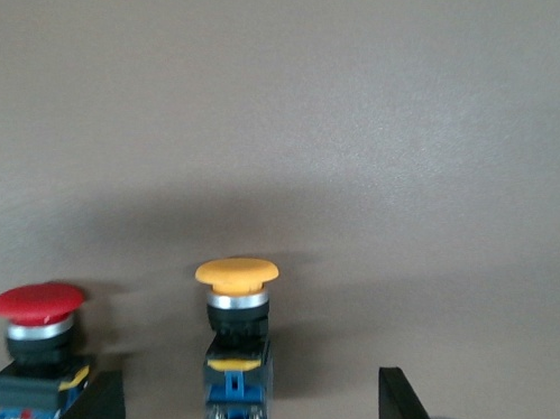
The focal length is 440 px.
The surface at (272, 154) appears at a camera distance of 0.222 m.
Looking through the camera, the yellow button at (238, 341) is about 0.202 m away.
By my estimate, the surface at (69, 10) is 0.220 m from the camera.
Seen from the camera, the surface at (398, 17) lies at a depth of 0.216 m.
